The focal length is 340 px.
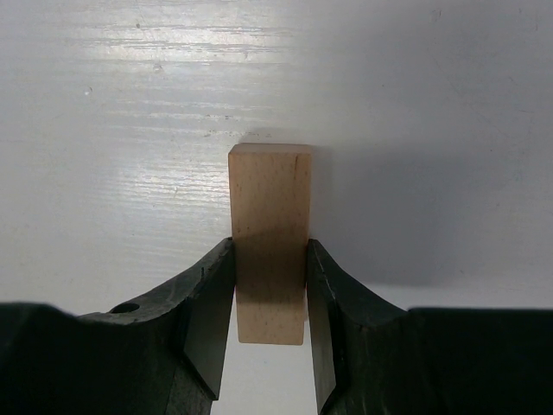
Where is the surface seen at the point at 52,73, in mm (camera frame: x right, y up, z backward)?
(-90, 51, -131)

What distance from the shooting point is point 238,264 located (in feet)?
0.46

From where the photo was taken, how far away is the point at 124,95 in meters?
0.13

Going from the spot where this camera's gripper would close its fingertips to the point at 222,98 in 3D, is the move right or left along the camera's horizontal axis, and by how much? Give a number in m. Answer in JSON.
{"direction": "left", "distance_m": 0.018}

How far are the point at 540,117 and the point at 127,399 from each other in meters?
0.15

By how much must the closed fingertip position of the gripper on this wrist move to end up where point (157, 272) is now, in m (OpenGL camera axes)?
(-0.055, -0.014, -0.014)

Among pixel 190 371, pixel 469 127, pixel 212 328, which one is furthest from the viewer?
pixel 469 127

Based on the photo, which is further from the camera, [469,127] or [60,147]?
[60,147]

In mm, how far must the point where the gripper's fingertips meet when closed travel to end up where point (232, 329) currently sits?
55

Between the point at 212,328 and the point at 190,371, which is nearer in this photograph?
the point at 190,371

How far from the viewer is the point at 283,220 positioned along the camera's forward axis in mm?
130

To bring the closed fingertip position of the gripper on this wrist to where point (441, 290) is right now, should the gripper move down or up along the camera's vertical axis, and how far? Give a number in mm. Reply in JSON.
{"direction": "down", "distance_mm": 20}

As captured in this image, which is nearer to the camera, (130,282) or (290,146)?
(290,146)

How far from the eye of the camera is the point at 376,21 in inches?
4.44

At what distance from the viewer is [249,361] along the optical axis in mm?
181

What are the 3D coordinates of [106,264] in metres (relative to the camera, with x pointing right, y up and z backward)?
(-0.086, -0.029, -0.165)

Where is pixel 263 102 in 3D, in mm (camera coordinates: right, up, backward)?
(-7, 39, -127)

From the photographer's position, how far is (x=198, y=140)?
13.6 cm

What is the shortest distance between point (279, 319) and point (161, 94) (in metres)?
0.10

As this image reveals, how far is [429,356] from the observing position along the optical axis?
3.1 centimetres

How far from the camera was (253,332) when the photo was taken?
15.2 centimetres

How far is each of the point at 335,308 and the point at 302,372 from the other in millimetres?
123

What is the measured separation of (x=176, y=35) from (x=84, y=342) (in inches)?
4.39

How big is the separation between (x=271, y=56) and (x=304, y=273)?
0.08 meters

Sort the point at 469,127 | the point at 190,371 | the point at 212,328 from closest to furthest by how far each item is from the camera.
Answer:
the point at 190,371, the point at 212,328, the point at 469,127

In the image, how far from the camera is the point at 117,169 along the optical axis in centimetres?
14.4

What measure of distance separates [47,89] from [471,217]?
0.18 meters
